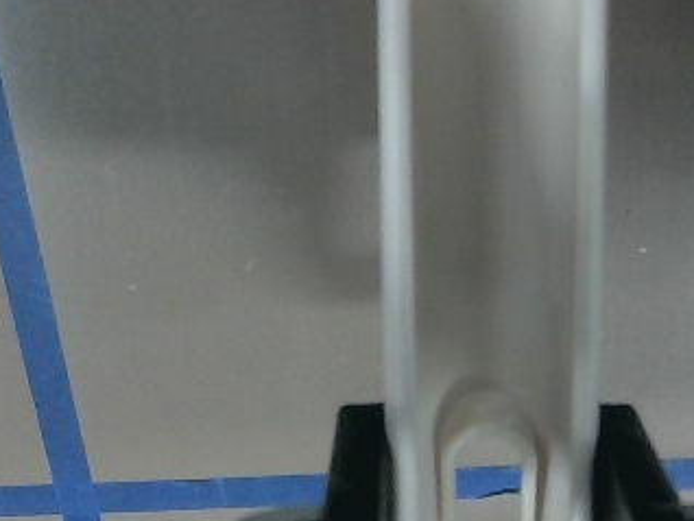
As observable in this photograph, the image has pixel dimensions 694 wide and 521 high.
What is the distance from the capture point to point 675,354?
0.771 ft

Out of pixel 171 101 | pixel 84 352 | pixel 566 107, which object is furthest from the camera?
pixel 84 352

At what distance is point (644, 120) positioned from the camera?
0.687 feet

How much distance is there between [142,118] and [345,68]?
0.044m

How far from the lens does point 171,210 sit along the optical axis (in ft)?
0.739

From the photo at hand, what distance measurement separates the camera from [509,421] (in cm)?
14.5

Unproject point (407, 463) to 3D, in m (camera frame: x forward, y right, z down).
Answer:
(0.138, 0.008, 0.027)

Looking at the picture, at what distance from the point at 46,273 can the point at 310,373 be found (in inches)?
2.51

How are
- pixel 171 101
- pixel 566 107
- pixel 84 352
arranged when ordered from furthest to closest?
pixel 84 352, pixel 171 101, pixel 566 107

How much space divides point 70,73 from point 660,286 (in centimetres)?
13.6

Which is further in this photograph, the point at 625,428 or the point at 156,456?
the point at 156,456

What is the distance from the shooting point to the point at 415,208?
138 mm

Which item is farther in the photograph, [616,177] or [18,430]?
[18,430]

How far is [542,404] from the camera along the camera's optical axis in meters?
0.145

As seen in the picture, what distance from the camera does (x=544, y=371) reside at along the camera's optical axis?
0.469 ft

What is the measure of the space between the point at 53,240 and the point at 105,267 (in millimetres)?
13

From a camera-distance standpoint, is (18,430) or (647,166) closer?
(647,166)

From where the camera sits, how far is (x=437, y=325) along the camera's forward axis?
0.471 feet

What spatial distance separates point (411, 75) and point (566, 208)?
27 millimetres

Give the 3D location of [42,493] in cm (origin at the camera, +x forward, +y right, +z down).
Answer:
(26.3, -7.5, 5.8)

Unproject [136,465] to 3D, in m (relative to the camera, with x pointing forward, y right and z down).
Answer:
(0.257, -0.051, 0.050)

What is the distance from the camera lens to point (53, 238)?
230mm

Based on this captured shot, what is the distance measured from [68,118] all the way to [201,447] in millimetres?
87
